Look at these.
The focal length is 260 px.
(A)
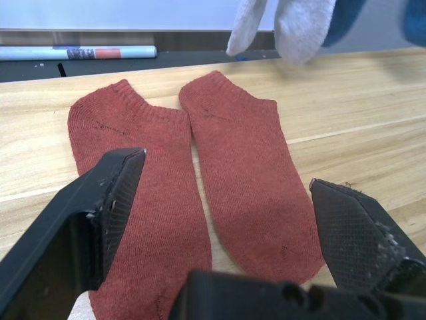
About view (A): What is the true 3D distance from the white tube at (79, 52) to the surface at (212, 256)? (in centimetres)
approx 103.3 centimeters
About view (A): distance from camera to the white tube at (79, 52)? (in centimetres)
That's 96.4 centimeters.
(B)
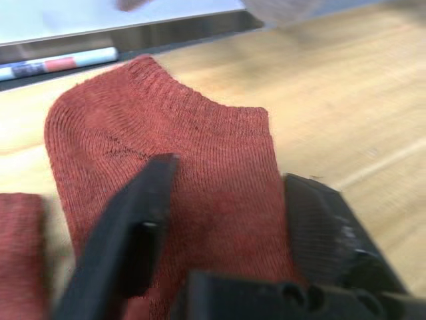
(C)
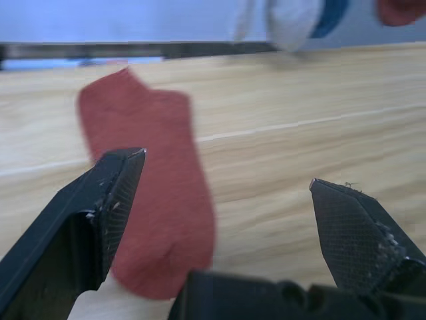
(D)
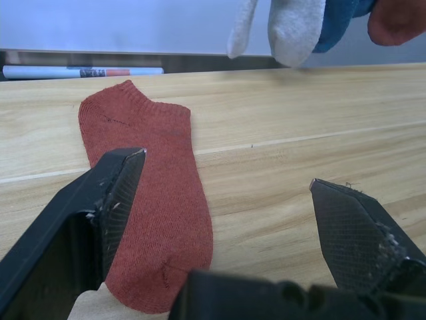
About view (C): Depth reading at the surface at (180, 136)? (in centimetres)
Close to 23.6 centimeters.
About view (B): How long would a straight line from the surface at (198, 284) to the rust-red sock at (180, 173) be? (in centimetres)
5.5 centimeters or so.
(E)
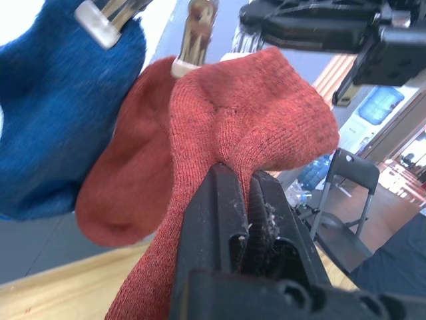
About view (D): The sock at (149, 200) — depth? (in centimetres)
Somewhere near 20.2 centimeters.
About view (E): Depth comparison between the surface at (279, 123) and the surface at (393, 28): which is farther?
It's the surface at (393, 28).
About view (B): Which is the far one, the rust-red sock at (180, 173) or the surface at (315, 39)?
The surface at (315, 39).
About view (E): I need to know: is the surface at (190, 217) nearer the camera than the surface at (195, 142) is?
yep
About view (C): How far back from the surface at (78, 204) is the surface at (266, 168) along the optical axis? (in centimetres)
My estimate is 17.3 centimeters.
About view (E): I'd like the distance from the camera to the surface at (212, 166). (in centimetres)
Its depth is about 9.2 centimeters.
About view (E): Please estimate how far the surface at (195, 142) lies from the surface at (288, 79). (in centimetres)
4.7 centimeters
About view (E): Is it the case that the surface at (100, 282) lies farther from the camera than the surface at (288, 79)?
yep
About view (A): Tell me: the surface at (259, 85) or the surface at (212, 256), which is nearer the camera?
Going with the surface at (212, 256).
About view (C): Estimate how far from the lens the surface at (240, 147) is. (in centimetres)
Roughly 24.7 centimeters.
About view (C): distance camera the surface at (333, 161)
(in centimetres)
Maybe 24.2 centimeters.
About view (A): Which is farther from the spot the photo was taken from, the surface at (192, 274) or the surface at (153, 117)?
Farther: the surface at (153, 117)
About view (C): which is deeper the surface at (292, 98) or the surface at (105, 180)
the surface at (292, 98)
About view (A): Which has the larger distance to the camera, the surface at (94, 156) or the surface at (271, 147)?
It would be the surface at (271, 147).
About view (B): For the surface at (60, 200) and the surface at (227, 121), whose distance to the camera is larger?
My answer is the surface at (227, 121).
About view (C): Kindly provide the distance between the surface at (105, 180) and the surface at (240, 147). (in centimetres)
Approximately 18.6 centimeters.
